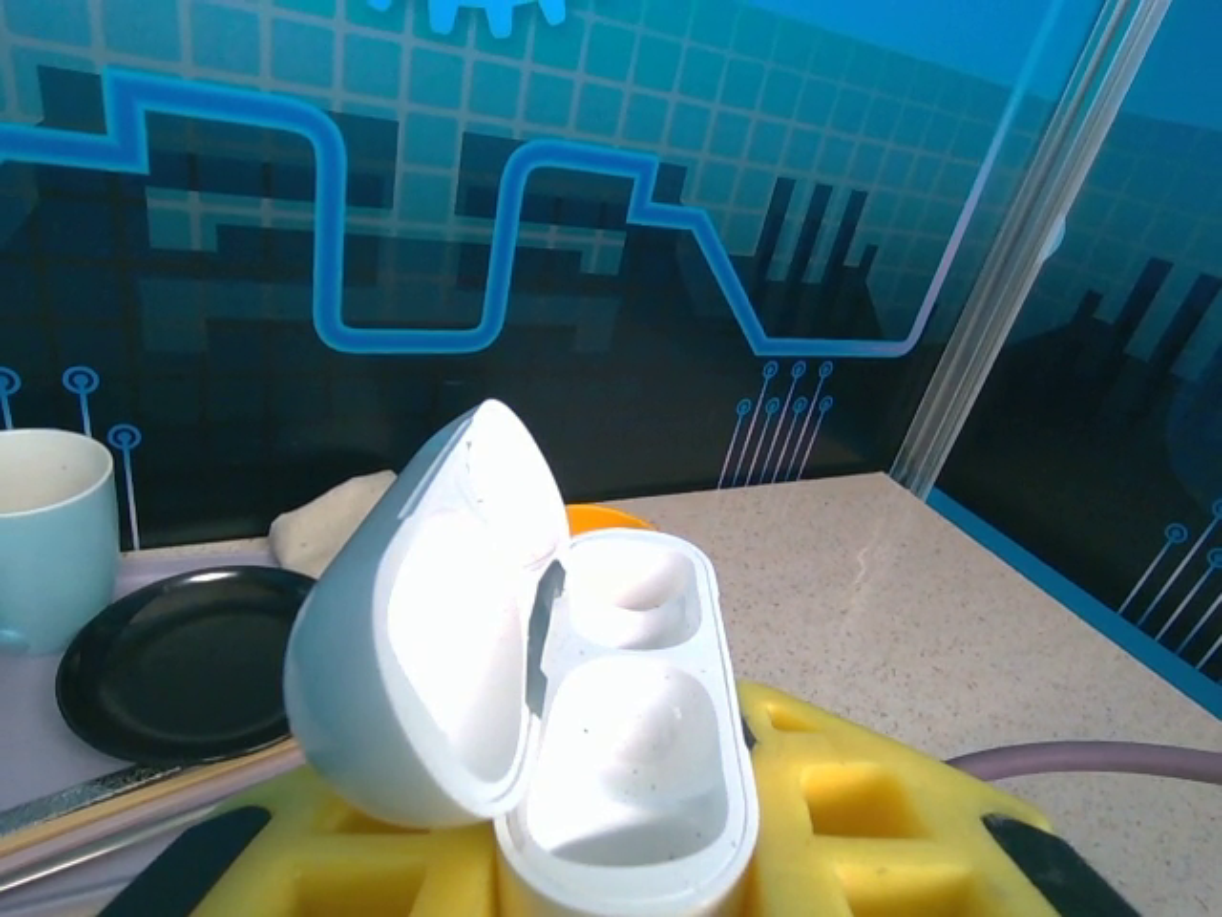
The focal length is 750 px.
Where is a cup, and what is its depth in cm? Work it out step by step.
Location: (58, 472)
Edge pixels: (59, 430), (59, 650)
Size in the image = 650 - 430 = 220 px
Real size ≈ 12.1 cm
Depth = focal length · real size / size in the image = 750 · 12.1 / 220 = 41.2 cm
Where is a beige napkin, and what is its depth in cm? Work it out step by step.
Location: (308, 535)
Edge pixels: (282, 567), (352, 478)
Size in the image = √((352 - 282)² + (567 - 478)²) = 113 px
Real size ≈ 7.5 cm
Depth = focal length · real size / size in the image = 750 · 7.5 / 113 = 49.8 cm
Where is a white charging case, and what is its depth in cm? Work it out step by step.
Location: (489, 667)
Edge pixels: (347, 545), (753, 846)
Size in the image = √((753 - 347)² + (846 - 545)²) = 505 px
Real size ≈ 4.1 cm
Depth = focal length · real size / size in the image = 750 · 4.1 / 505 = 6.1 cm
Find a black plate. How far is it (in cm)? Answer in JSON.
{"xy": [167, 682], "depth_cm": 39.3}
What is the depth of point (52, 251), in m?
0.395
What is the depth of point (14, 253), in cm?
38.8
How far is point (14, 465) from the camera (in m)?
0.397
